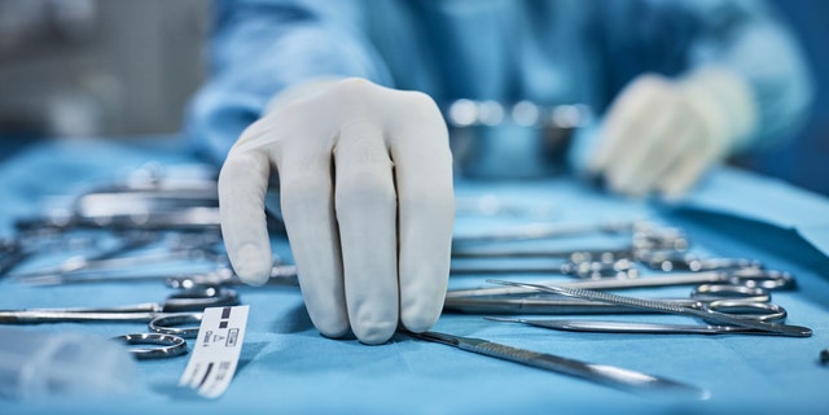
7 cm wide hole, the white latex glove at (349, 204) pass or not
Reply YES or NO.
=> NO.
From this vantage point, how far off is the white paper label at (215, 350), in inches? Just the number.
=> 19.4
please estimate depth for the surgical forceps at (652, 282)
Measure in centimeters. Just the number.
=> 61.0
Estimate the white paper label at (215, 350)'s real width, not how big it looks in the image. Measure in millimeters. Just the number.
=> 19
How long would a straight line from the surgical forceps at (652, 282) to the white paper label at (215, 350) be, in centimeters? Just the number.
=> 23.7
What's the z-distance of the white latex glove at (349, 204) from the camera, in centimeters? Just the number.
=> 51.2
